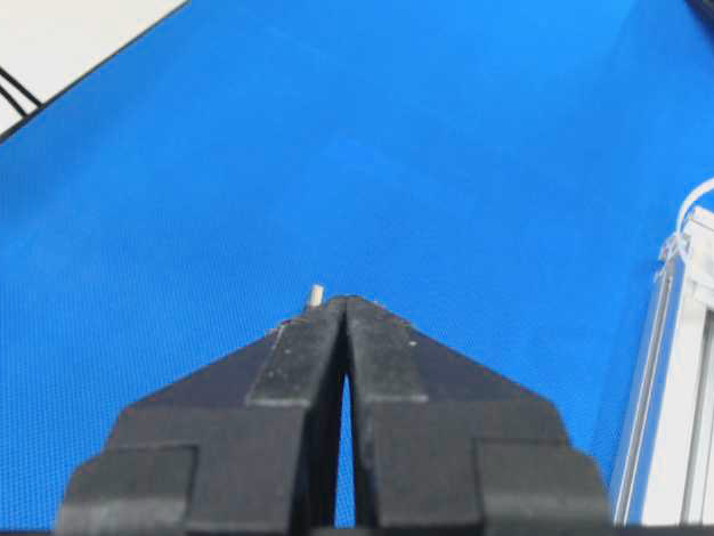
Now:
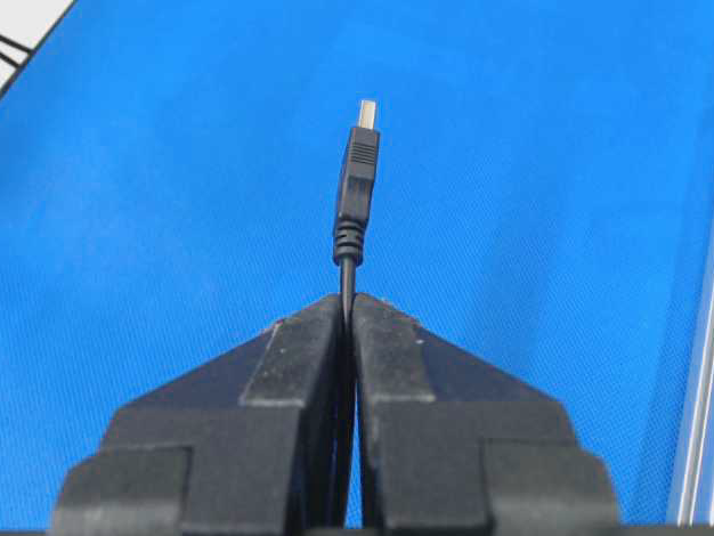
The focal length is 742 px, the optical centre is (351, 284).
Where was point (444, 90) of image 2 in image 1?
[418, 206]
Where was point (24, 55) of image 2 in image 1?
[34, 106]
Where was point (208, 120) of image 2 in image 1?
[200, 192]
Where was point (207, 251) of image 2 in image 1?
[181, 305]
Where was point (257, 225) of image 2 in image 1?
[232, 290]
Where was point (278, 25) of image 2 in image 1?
[276, 126]
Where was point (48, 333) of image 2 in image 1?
[12, 354]
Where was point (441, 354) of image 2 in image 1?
[435, 353]
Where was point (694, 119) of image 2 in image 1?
[632, 268]
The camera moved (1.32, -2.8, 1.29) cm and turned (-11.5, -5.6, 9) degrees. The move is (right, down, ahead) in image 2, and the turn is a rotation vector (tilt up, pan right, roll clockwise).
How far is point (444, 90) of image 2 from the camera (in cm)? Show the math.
Match in image 1: (418, 206)
Lens distortion: small
Corrected for the turn = (418, 206) rotated by (11.5, 5.6, -9) degrees = (471, 32)
Disparity in y = 32 - 90 = -58 px
Pixels from centre = 32 - 284 = -252 px
Depth = (focal length × move down - pixels from centre × move ahead) / disparity = (742 × (-2.8) - (-252) × 1.29) / (-58) = (-2077.6 - (-325.08)) / (-58) = -1752.52 / (-58) = 30.2 cm
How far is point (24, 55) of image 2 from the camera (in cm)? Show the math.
Match in image 1: (34, 106)
Lens distortion: small
Corrected for the turn = (34, 106) rotated by (11.5, 5.6, -9) degrees = (64, -1)
Disparity in y = -1 - 55 = -56 px
Pixels from centre = -1 - 284 = -285 px
Depth = (focal length × move down - pixels from centre × move ahead) / disparity = (742 × (-2.8) - (-285) × 1.29) / (-56) = (-2077.6 - (-367.65)) / (-56) = -1709.95 / (-56) = 30.5 cm
